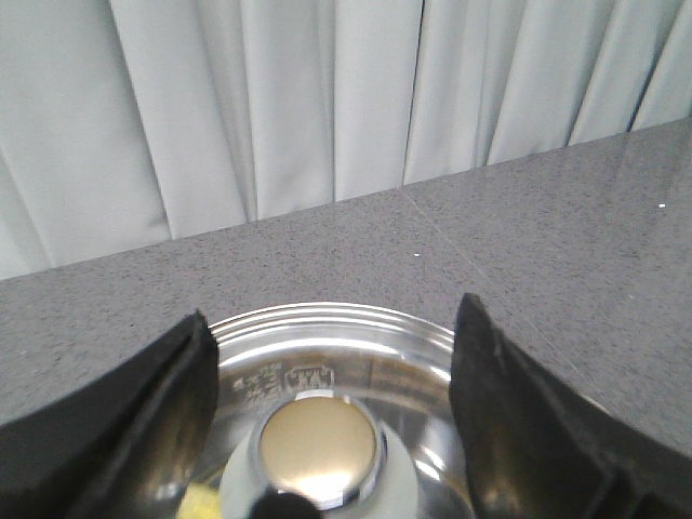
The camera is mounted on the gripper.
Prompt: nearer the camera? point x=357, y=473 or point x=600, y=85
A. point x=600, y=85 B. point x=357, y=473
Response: B

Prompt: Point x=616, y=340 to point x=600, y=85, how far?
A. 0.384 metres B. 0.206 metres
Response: A

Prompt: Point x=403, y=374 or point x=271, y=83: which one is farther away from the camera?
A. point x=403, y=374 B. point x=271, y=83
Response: B

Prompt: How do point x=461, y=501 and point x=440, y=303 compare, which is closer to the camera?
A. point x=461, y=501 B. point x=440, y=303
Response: A

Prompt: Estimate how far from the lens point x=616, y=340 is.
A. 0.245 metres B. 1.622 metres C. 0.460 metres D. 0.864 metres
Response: C

